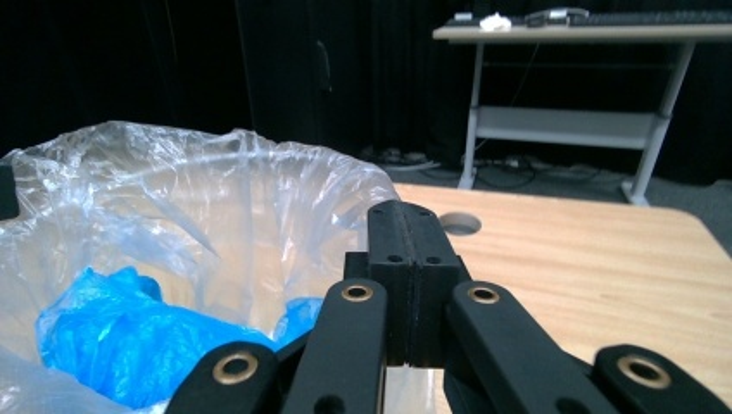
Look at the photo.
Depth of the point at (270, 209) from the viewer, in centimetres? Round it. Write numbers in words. twenty centimetres
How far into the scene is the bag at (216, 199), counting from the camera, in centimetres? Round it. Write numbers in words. twenty centimetres
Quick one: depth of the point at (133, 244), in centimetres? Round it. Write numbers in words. eighteen centimetres
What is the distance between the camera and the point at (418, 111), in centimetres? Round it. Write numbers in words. two hundred three centimetres
